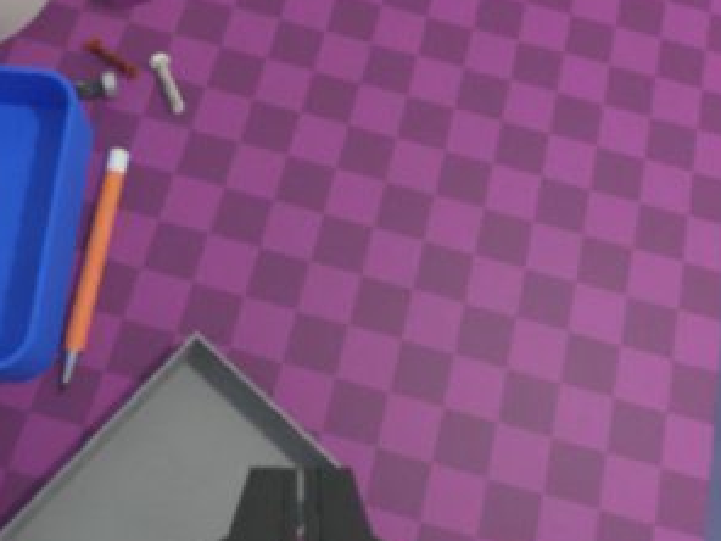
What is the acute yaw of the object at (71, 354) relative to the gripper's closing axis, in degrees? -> 82°.
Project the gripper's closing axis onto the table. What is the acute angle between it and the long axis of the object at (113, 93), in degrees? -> 11°.
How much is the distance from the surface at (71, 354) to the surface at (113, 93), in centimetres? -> 14.5 centimetres.
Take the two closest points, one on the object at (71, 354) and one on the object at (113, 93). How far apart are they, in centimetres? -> 3.1 centimetres.
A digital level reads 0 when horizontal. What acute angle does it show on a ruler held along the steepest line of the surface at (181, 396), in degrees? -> 0°.
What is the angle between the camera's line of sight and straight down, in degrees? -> 19°.
